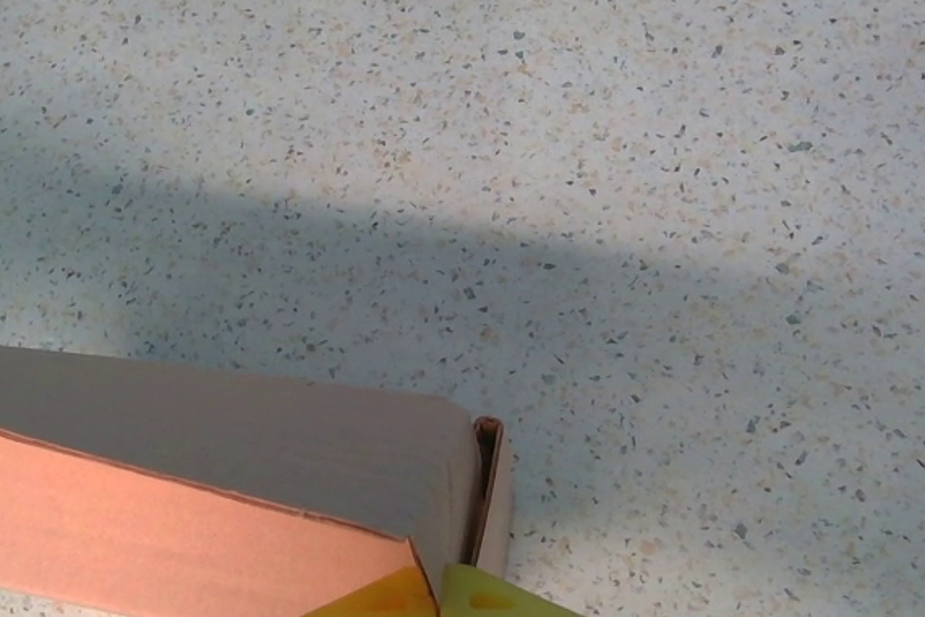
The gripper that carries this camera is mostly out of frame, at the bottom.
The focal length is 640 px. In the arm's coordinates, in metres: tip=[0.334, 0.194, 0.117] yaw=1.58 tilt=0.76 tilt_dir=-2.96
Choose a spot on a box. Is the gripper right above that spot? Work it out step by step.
Box: at (73, 494)
Going straight down, the gripper lands at: (497, 578)
Error right in the picture ≈ -0.058 m
Error up in the picture ≈ 0.016 m
Picture right, in the arm's axes = (cos(yaw), sin(yaw)) = (cos(1.58), sin(1.58)) = (-0.009, 1.000)
Picture up, in the arm's axes = (-sin(yaw), cos(yaw)) = (-1.000, -0.009)
Move = error right * picture right + error up * picture up = -0.058 * (-0.009, 1.000) + 0.016 * (-1.000, -0.009) = (-0.015, -0.058) m
New position = tip + move = (0.334, 0.194) + (-0.015, -0.058) = (0.319, 0.136) m
Length of the move = sqrt((-0.015)^2 + (-0.058)^2) = 0.060 m
Lined up (within 0.02 m)? 0.060 >= 0.02, so no
